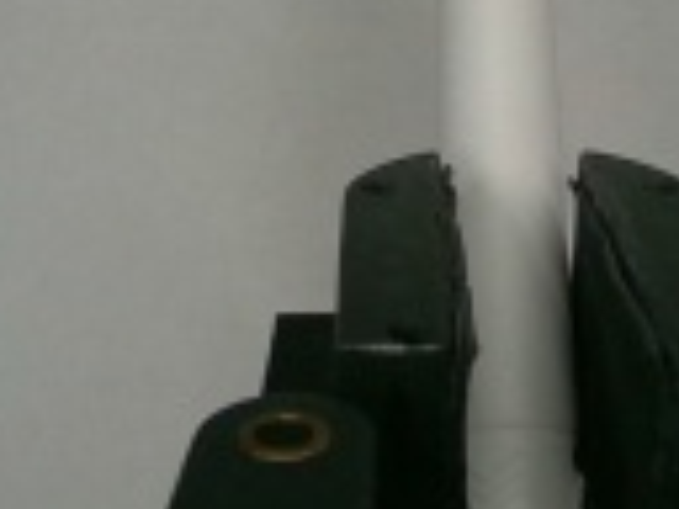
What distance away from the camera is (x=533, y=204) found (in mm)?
94

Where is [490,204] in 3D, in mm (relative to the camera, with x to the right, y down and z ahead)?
(13, -4, 94)

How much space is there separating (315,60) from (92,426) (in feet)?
0.243

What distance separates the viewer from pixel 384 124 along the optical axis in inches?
7.86

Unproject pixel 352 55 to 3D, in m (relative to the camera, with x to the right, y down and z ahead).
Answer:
(0.003, -0.036, 0.206)

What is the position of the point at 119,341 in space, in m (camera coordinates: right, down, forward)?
(-0.035, 0.014, 0.188)

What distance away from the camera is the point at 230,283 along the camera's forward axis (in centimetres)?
19.0

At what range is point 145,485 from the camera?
177 millimetres

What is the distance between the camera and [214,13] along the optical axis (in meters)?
0.213

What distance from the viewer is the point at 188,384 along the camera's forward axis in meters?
0.183

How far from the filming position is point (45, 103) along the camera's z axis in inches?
8.22

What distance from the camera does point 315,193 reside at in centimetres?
19.5

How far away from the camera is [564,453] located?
0.086 m
